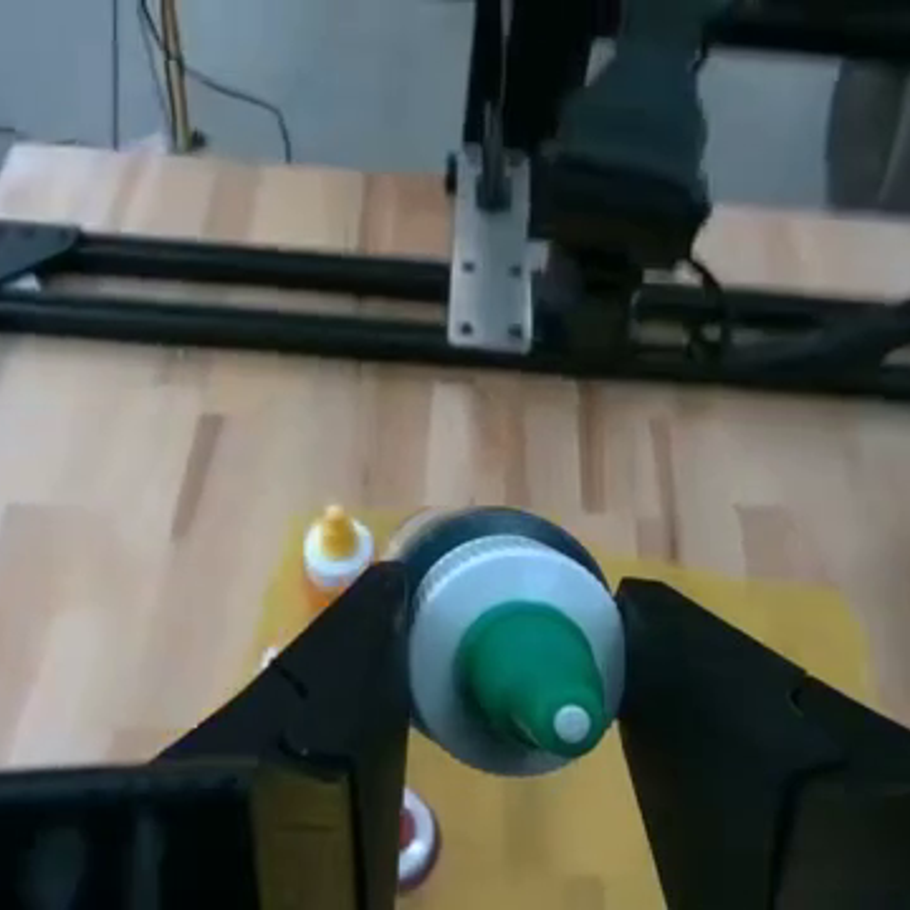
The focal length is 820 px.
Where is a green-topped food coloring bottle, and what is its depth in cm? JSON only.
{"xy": [511, 643], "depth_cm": 8.7}
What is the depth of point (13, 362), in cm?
48.0
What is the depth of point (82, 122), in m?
1.980
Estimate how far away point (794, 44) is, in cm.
68.1
